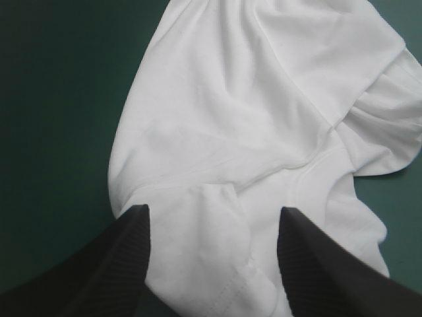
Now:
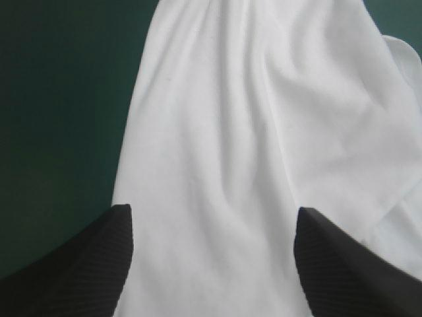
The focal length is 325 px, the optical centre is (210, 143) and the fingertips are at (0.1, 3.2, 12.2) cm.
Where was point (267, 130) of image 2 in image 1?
[262, 43]
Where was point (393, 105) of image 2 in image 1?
[358, 9]
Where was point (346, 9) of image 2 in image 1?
out of view
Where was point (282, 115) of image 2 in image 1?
[273, 37]
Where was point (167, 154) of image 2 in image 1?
[177, 73]
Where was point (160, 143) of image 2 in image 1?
[171, 67]
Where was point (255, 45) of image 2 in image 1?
[248, 4]
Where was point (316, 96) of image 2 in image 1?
[298, 20]
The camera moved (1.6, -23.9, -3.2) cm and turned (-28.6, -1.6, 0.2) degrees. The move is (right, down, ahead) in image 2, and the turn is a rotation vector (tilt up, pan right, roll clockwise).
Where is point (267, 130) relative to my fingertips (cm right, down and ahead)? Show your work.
Same point in image 1: (262, 43)
Lens distortion: small
Corrected for the turn = (262, 43) rotated by (28.6, 1.6, -0.2) degrees = (292, -192)
Disparity in y = -192 - 130 = -322 px
Pixels from centre = -192 - 143 = -335 px
Depth = (focal length * move down - pixels from centre * move ahead) / disparity = (325 * (-23.9) - (-335) * (-3.2)) / (-322) = (-7767.5 - 1072) / (-322) = -8839.5 / (-322) = 27.5 cm
Right of the camera = (x - centre x) * depth / focal length = (267 - 210) * 27.5 / 325 = 4.8 cm
Down from the camera = (y - centre y) * depth / focal length = (130 - 143) * 27.5 / 325 = -1.1 cm
From the fingertips = (right, down, depth) - fingertips = (4.8, -1.1, 27.5) - (0.1, 3.2, 12.2) = (4.7, -4.3, 15.3) cm
If I closed now, would that point be between the fingertips? no
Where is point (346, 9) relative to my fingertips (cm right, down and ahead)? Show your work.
Same point in image 1: out of view, so can't triangulate
Estimated depth ~ 29.6 cm
Right of the camera ~ 12.3 cm
Down from the camera ~ -12.0 cm
From the fingertips = (right, down, depth) - fingertips = (12.3, -12.0, 29.6) - (0.1, 3.2, 12.2) = (12.2, -15.2, 17.4) cm
If I closed now, would that point be between the fingertips? no
